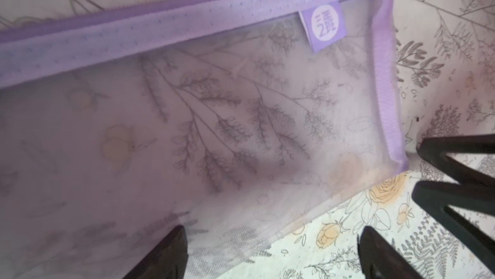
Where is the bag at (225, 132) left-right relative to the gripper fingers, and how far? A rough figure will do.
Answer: 2cm to the left
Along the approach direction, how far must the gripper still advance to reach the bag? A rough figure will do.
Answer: 2cm
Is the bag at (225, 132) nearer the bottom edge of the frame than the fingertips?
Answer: no
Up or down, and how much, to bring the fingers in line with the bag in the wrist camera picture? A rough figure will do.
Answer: 4cm up
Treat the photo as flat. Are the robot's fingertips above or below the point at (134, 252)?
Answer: above
